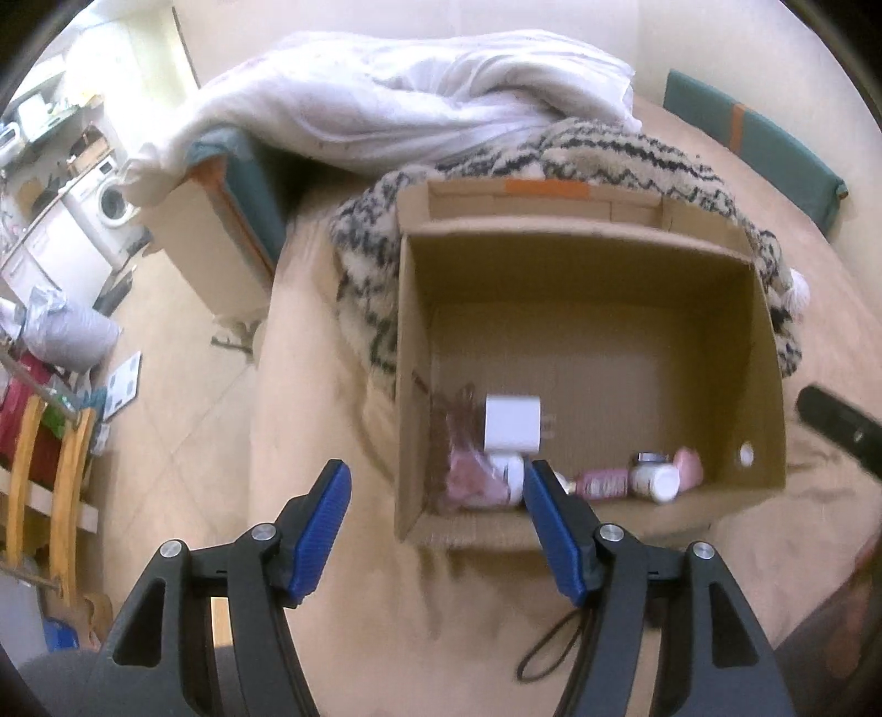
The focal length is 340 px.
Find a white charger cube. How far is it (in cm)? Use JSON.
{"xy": [512, 419], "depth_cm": 24.5}
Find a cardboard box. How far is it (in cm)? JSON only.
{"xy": [558, 292], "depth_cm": 26.9}
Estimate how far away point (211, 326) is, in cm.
106.4
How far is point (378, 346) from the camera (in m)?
0.298
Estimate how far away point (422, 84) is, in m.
0.513
